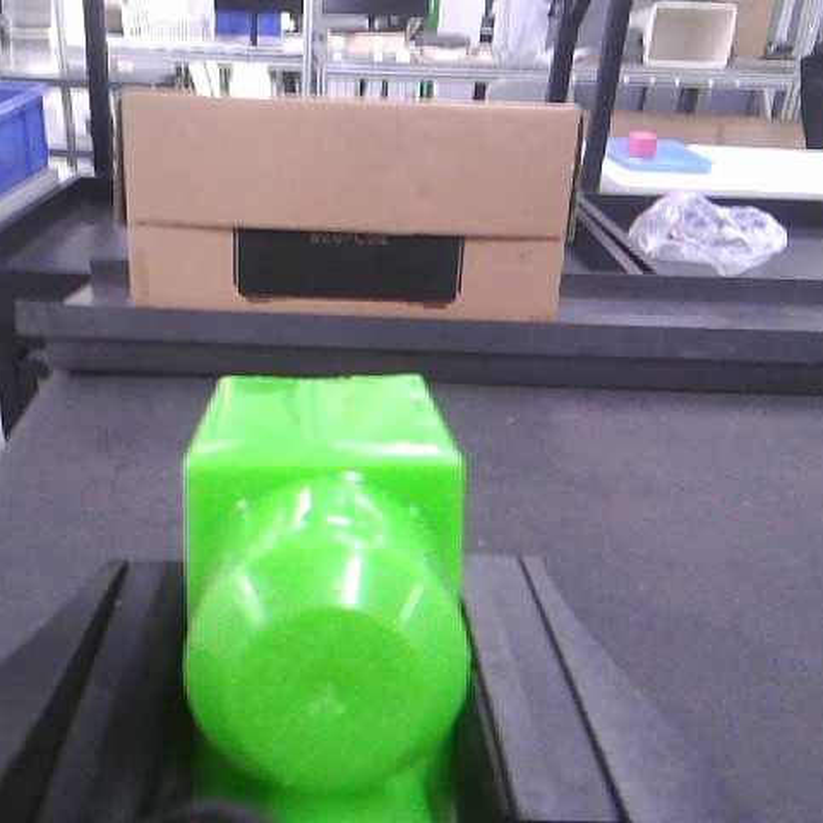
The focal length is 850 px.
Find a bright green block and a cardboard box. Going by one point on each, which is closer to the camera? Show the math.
Bright green block: at (324, 482), depth ~ 9.5 cm
Cardboard box: at (348, 206), depth ~ 86.4 cm
Compare the depths: 9.5 < 86.4
Answer: bright green block
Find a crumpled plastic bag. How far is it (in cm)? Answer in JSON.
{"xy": [705, 232], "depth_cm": 160.1}
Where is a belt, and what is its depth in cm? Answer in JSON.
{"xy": [688, 516], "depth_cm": 71.9}
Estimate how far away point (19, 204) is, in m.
1.590
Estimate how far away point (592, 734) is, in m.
0.080
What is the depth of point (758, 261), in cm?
153.0
